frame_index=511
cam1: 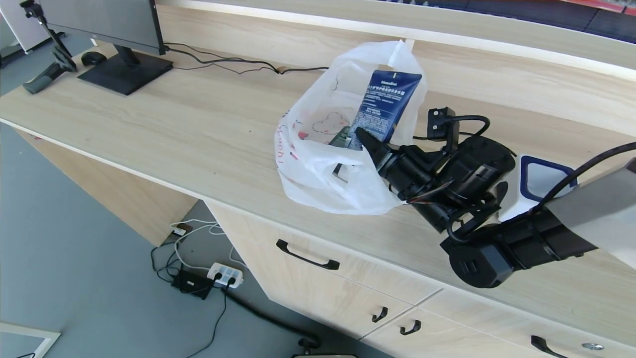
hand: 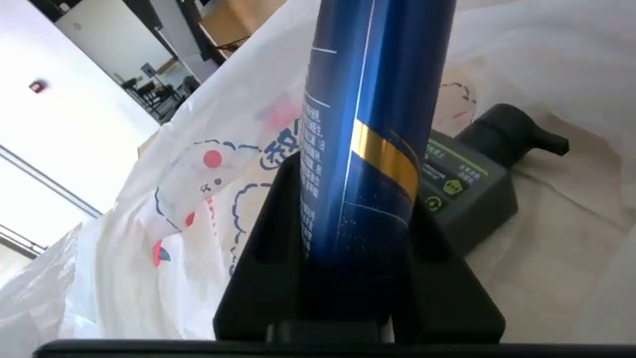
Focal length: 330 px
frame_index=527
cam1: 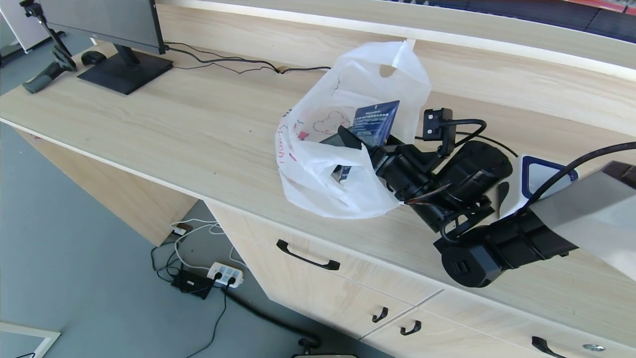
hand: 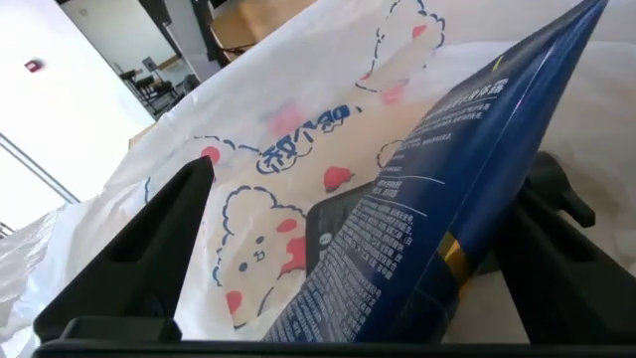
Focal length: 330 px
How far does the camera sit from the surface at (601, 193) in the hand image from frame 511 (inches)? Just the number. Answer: 5.7
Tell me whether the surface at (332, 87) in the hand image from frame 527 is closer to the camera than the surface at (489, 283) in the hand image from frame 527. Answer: no
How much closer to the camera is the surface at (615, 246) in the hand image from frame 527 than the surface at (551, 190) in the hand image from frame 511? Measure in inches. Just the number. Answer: 0.9
